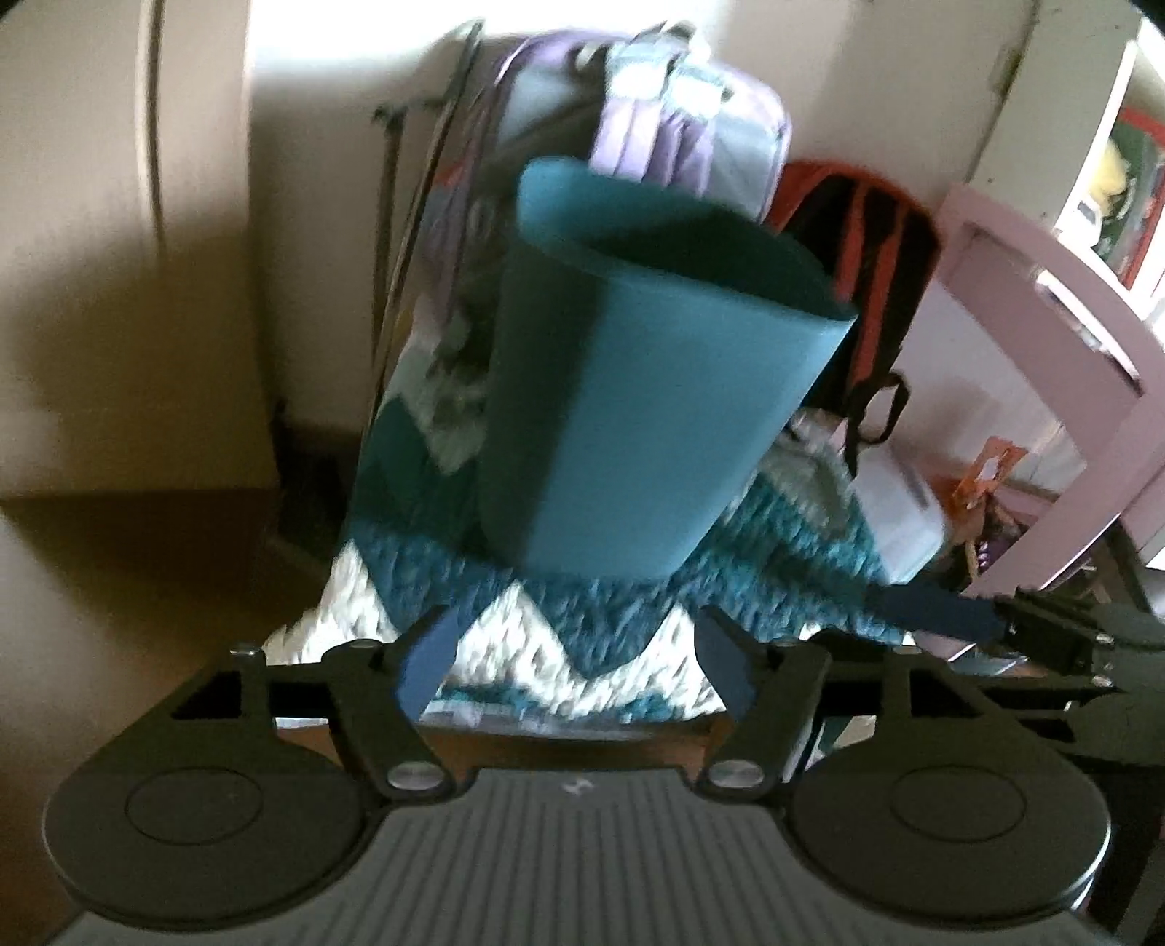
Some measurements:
Q: Could you tell me the width of the teal bin near column 665, row 333?
A: 0.197 metres wide.
